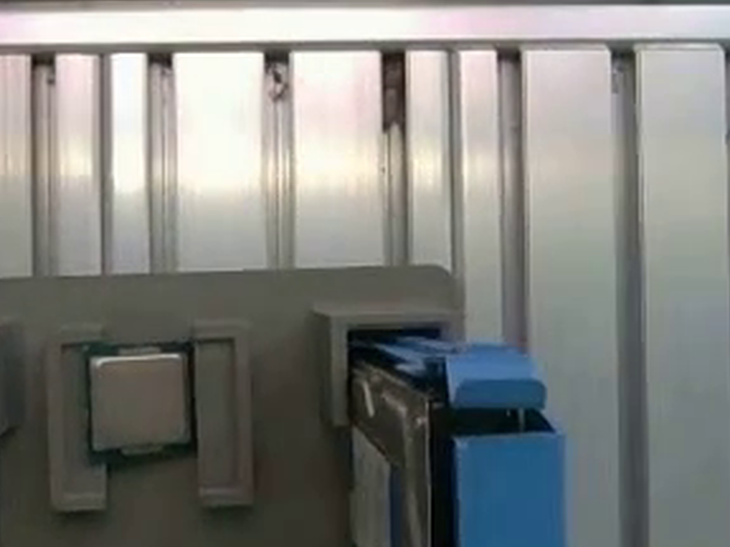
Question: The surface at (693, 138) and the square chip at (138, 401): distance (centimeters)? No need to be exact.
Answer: A straight line from the surface at (693, 138) to the square chip at (138, 401) would be 21 cm long.

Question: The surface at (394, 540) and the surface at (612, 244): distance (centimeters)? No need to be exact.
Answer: A straight line from the surface at (394, 540) to the surface at (612, 244) would be 17 cm long.

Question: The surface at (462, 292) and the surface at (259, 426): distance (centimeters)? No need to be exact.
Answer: A straight line from the surface at (462, 292) to the surface at (259, 426) would be 8 cm long.

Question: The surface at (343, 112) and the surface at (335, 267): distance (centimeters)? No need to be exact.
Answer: A straight line from the surface at (343, 112) to the surface at (335, 267) would be 5 cm long.

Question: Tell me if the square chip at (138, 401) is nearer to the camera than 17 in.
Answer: yes

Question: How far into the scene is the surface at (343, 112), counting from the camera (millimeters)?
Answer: From the viewpoint of this photo, the surface at (343, 112) is 346 mm away.

